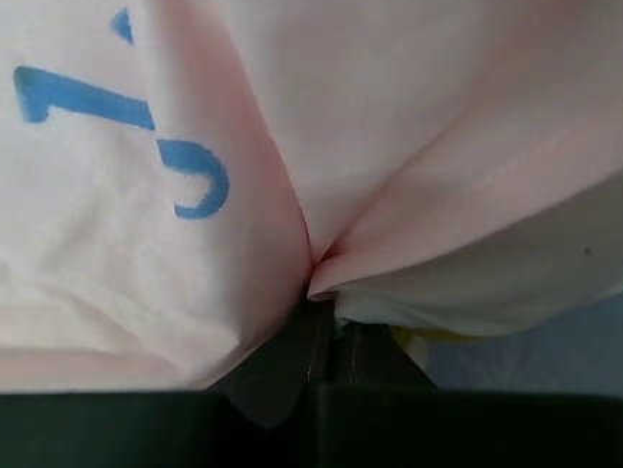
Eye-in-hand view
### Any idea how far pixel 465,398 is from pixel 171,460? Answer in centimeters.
1.9 cm

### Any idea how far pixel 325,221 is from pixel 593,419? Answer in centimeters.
10.5 cm

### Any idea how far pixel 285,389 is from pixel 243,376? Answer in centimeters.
0.8 cm

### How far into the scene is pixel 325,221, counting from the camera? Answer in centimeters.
13.5 cm

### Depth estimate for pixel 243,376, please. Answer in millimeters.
88 mm

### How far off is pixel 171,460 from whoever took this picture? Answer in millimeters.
37 mm

